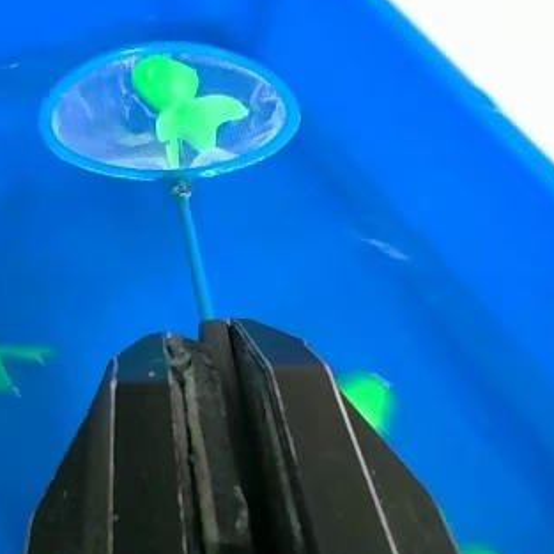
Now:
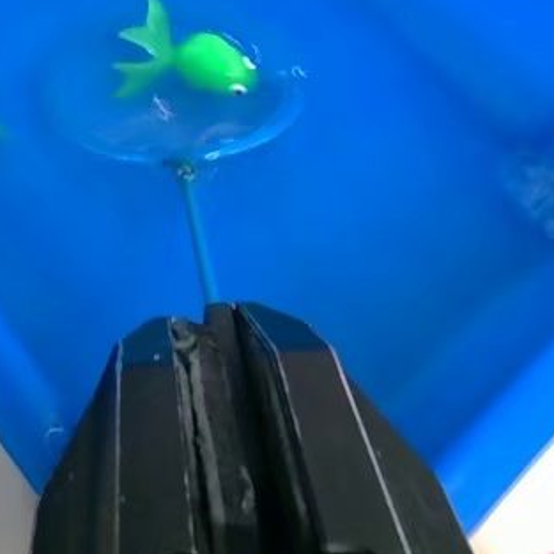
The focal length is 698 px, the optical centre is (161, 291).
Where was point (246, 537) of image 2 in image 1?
on the gripper
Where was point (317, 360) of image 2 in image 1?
on the gripper
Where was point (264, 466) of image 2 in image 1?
on the gripper
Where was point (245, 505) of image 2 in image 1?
on the gripper
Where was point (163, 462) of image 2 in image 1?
on the gripper
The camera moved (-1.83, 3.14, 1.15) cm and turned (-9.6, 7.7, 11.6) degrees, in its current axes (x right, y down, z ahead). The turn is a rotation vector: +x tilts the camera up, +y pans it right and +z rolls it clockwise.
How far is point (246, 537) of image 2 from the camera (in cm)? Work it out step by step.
Same point in image 1: it moves with the camera, so can't triangulate
Estimated depth ≈ 6.0 cm
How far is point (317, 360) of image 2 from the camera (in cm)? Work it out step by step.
Same point in image 1: it moves with the camera, so can't triangulate
Estimated depth ≈ 7.3 cm
